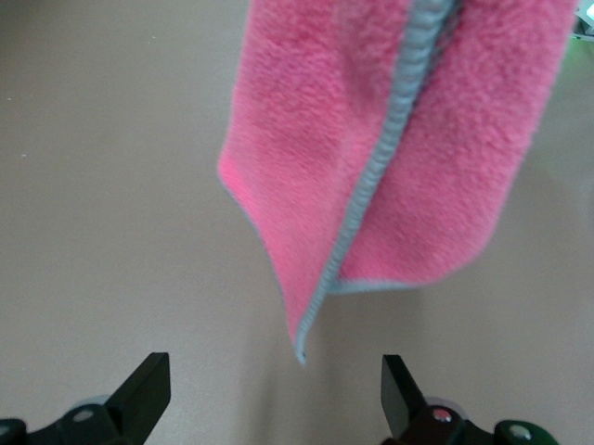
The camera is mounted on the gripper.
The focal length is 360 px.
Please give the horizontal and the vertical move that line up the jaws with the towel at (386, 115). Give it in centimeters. right by 4.1 cm / up by 10.5 cm
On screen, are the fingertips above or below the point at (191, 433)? above
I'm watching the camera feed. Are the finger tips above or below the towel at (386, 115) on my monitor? below
